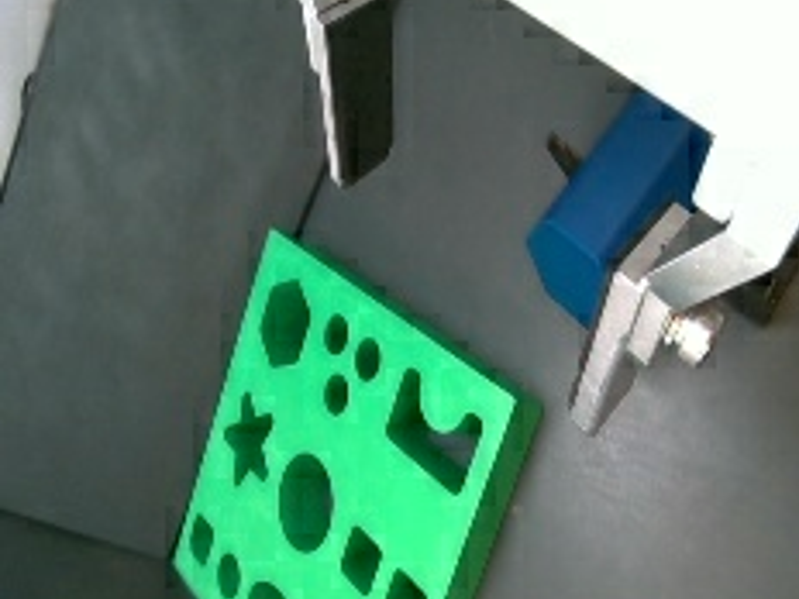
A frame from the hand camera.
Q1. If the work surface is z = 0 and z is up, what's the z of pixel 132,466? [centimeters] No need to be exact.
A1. It's 5 cm up.

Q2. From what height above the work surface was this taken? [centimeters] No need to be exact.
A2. The camera is at 34 cm.

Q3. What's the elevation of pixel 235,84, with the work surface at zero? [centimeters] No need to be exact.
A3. It's 7 cm up.

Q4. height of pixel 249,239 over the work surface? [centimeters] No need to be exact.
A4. Its height is 3 cm.

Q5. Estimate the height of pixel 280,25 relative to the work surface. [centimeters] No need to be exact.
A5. It's 6 cm up.

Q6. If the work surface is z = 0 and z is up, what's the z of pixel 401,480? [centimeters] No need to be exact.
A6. Its height is 5 cm.

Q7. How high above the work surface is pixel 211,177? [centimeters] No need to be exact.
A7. It's 6 cm up.

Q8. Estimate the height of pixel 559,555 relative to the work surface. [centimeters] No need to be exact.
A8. Its height is 0 cm.

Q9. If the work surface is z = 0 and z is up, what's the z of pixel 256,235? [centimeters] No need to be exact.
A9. Its height is 3 cm.

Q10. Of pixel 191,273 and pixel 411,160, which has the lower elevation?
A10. Pixel 411,160 is lower.

